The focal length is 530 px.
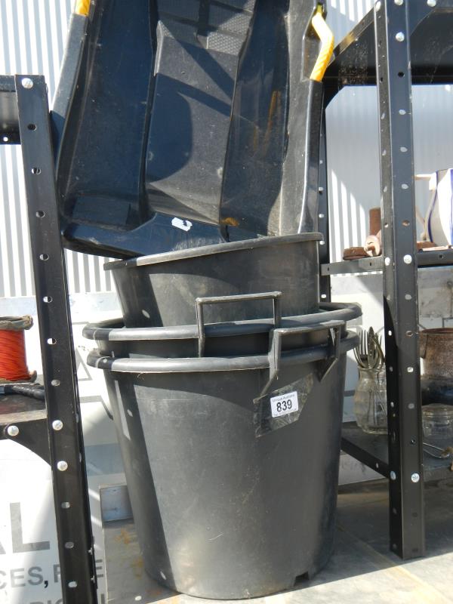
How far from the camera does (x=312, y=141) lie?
1505 mm

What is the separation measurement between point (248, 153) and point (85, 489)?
40.9 inches

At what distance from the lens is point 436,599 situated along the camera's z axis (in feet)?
3.82

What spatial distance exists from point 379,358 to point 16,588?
4.98 ft

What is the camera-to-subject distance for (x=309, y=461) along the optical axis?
1206 millimetres

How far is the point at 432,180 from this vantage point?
1.70 metres

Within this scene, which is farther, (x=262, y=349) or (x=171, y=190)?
(x=171, y=190)

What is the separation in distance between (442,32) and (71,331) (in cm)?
134

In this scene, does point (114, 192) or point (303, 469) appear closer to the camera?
point (303, 469)

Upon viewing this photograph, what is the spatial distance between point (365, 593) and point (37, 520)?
1232 mm

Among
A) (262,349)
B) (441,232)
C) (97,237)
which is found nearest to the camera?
(262,349)

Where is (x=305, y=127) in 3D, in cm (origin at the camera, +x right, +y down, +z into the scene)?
(22, -50, 151)

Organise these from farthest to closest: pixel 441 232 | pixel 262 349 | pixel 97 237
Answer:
pixel 441 232 > pixel 97 237 > pixel 262 349

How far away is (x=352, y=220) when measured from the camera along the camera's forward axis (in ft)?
7.27

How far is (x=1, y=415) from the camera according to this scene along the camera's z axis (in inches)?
47.1

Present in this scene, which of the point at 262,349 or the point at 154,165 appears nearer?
the point at 262,349

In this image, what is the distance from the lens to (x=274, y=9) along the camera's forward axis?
1.65m

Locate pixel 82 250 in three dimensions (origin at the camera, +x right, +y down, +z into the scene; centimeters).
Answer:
(-37, -13, 138)

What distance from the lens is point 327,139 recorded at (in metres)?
2.19

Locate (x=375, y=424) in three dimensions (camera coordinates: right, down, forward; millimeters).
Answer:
(487, 401, 1737)

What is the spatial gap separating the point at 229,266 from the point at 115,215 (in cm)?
44

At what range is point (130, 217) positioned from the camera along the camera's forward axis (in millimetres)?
1456

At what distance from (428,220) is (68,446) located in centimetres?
129
